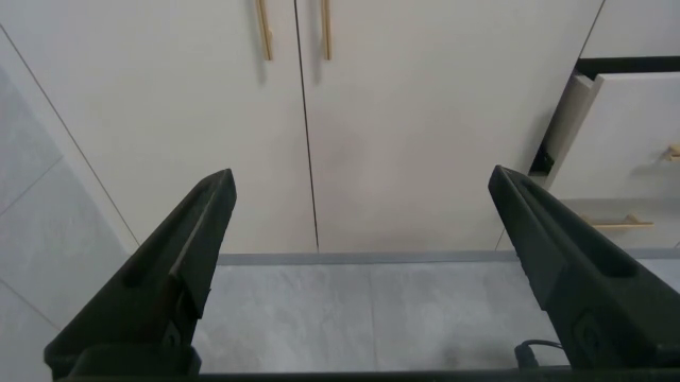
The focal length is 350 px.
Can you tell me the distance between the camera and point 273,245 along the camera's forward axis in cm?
69.7

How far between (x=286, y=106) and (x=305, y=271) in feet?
1.474

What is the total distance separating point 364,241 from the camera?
0.696m

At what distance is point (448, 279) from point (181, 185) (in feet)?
1.940

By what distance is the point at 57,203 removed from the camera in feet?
1.733

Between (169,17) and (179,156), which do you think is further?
(179,156)

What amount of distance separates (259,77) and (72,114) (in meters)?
0.275

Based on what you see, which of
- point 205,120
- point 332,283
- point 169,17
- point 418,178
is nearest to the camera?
point 169,17

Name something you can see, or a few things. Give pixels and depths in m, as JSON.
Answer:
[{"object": "grey floor", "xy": [351, 308], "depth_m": 0.747}, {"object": "double doors", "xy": [308, 96], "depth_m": 0.478}]

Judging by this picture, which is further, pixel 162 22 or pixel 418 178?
pixel 418 178

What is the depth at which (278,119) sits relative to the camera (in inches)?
19.82

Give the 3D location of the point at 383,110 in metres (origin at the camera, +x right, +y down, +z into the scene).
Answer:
(0.065, -0.121, 0.497)

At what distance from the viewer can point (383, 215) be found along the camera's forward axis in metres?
0.645

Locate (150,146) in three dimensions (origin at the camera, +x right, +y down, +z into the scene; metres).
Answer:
(-0.285, -0.074, 0.528)

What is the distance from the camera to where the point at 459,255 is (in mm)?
807

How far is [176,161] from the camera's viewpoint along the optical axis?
54.8cm

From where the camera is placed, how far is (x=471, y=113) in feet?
1.641

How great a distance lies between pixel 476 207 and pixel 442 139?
17.2cm
